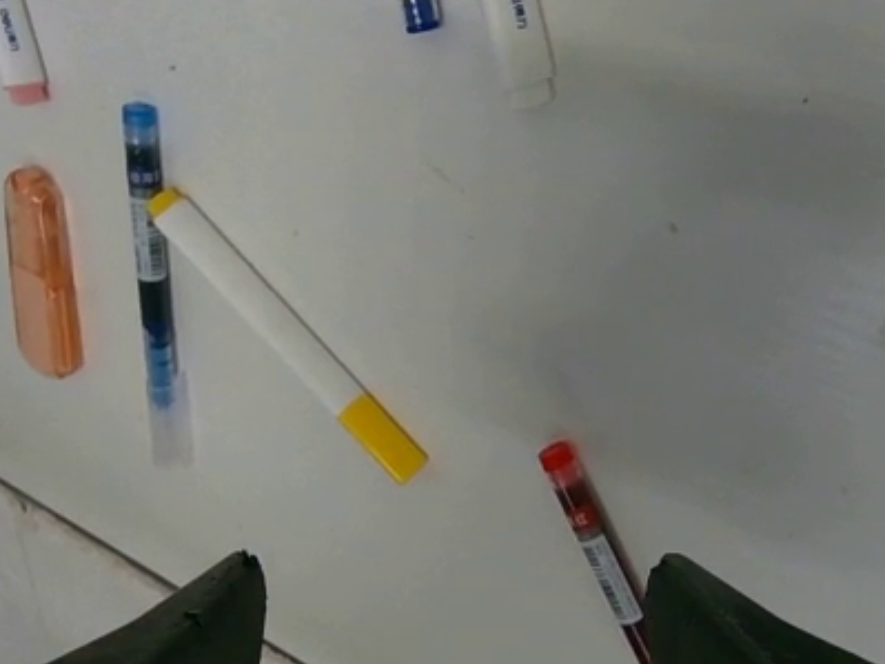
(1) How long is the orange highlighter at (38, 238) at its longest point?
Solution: Around 83 mm.
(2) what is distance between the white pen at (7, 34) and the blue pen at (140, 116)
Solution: Around 56 mm.
